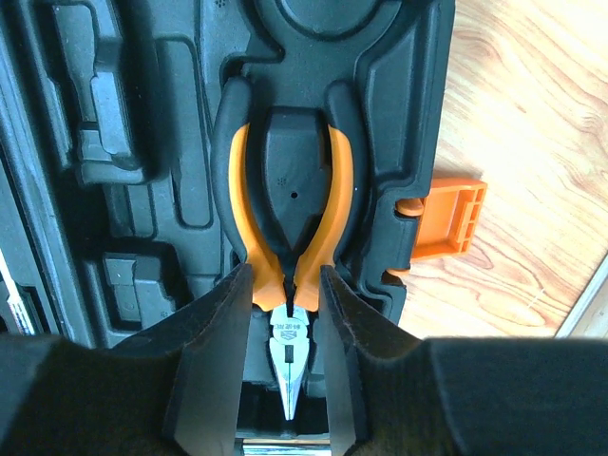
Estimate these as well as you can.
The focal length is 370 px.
(1) How far are the tips of the gripper jaws from the pliers @ (290,342)? Give it in cm. Reply in plain English.
Solution: The fingertips are 4.0cm from the pliers @ (290,342).
